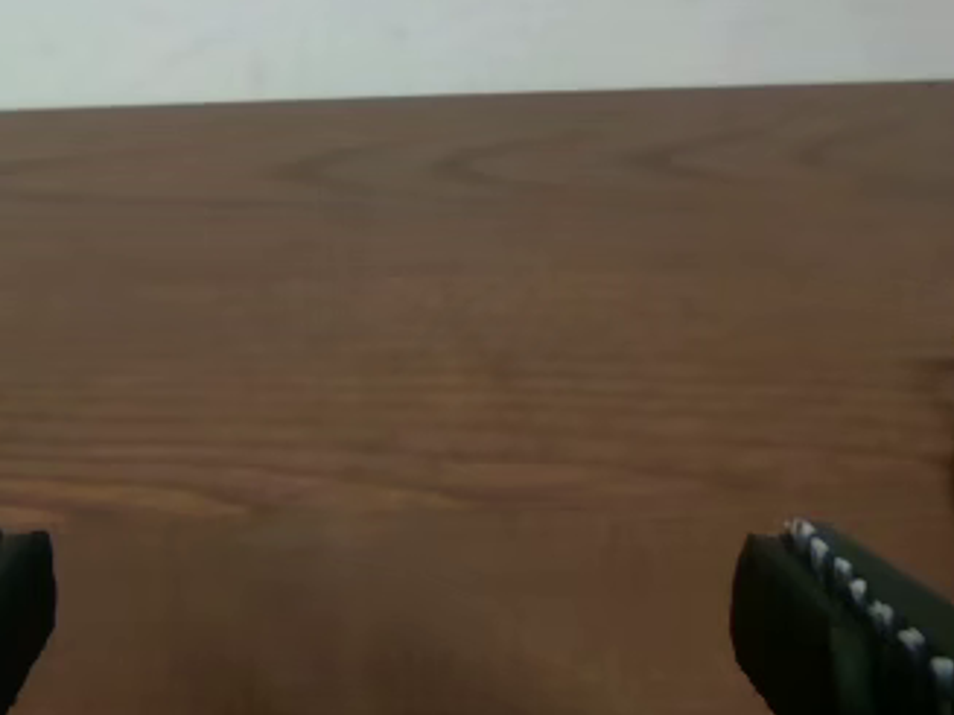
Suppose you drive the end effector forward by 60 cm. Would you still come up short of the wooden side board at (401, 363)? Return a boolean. False
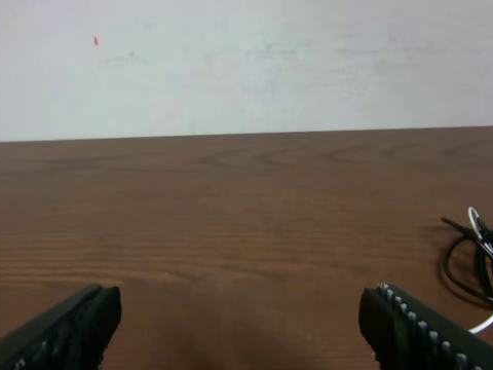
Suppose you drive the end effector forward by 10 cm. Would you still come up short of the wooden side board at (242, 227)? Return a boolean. True
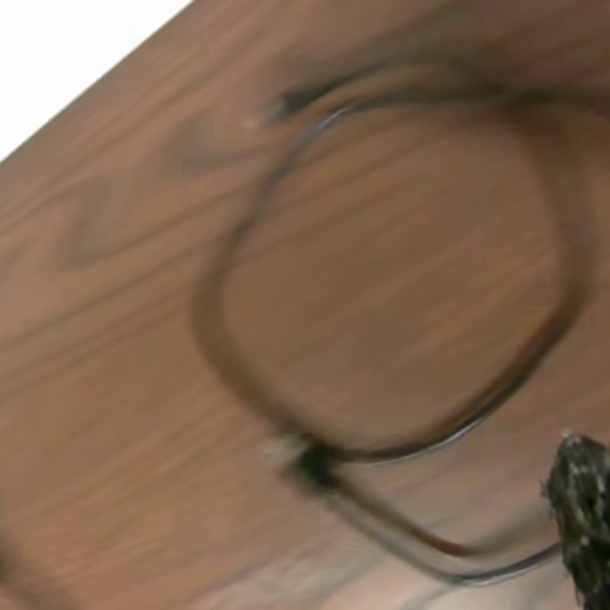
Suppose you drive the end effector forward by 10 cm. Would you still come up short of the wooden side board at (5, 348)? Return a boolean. True
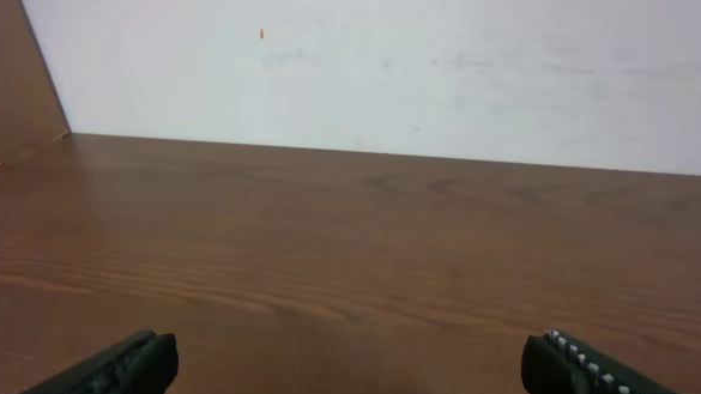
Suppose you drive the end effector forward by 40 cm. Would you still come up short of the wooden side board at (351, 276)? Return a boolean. False
